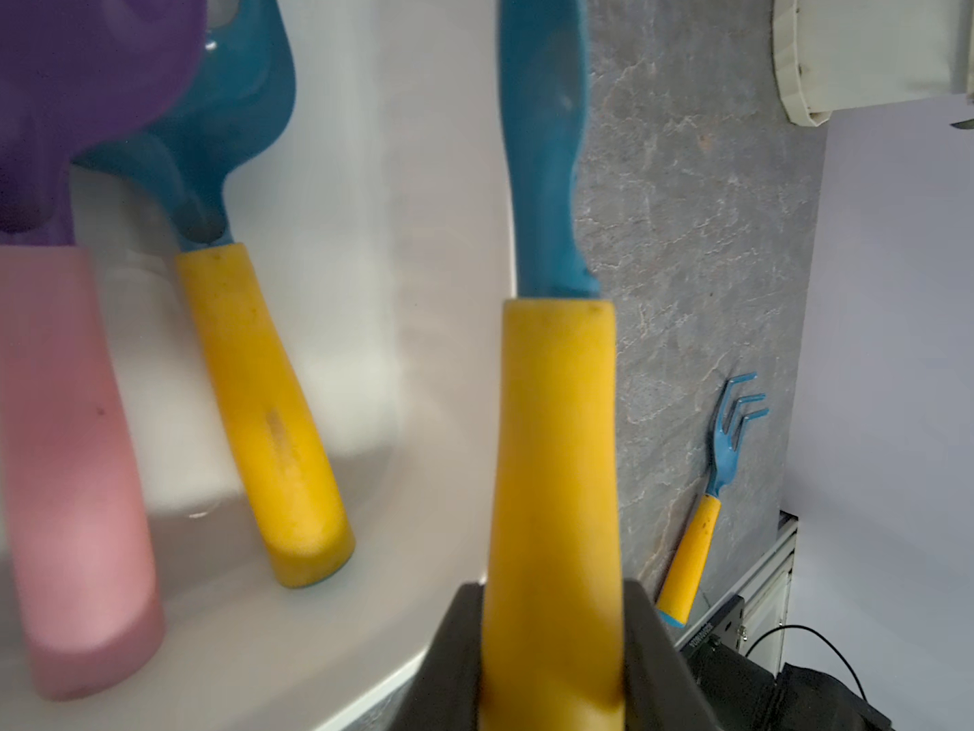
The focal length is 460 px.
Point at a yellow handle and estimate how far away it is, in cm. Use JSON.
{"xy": [271, 430], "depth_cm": 13.3}
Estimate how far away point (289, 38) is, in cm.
14.5
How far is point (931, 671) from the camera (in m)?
0.58
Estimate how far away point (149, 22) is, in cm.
10.2
